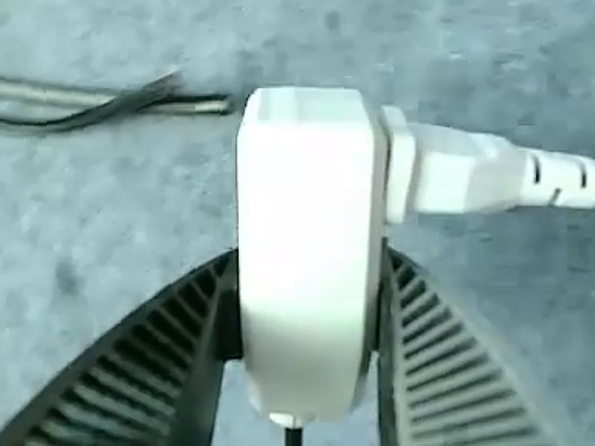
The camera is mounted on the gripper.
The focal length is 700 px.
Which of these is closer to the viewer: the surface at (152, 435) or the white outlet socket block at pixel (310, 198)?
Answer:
the surface at (152, 435)
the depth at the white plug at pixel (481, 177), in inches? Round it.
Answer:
approximately 5 inches
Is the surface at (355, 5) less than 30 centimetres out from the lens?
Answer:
yep
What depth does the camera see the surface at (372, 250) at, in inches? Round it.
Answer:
approximately 4 inches
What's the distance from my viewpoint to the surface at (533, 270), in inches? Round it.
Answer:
approximately 7 inches
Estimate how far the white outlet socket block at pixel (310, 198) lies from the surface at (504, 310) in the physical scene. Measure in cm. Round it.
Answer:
approximately 9 centimetres
